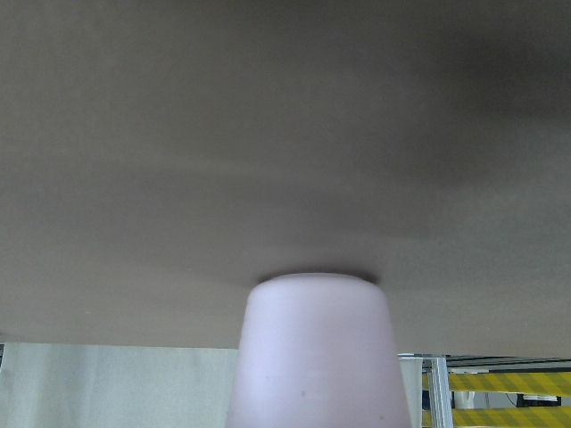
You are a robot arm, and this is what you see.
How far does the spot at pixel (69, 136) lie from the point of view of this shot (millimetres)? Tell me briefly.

73 mm, roughly.

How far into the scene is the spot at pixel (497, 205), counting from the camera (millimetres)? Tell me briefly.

About 99 mm.

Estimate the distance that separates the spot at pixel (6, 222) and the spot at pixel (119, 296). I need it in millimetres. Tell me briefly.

Approximately 113 mm.

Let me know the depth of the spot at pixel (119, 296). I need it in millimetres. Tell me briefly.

Depth: 219 mm.

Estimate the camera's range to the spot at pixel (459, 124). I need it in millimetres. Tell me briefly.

About 68 mm.

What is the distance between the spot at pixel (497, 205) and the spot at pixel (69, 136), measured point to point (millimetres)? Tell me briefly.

They're about 93 mm apart.

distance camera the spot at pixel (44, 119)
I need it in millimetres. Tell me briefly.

Maybe 68 mm.

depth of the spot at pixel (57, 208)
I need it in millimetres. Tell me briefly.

Maybe 104 mm.

